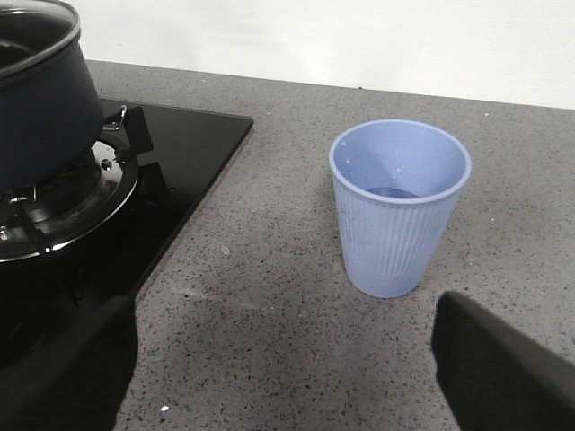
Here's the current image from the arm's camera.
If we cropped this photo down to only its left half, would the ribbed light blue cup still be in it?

no

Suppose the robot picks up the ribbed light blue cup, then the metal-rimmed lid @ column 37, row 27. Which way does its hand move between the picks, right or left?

left

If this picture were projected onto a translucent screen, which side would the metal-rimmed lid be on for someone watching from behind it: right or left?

right

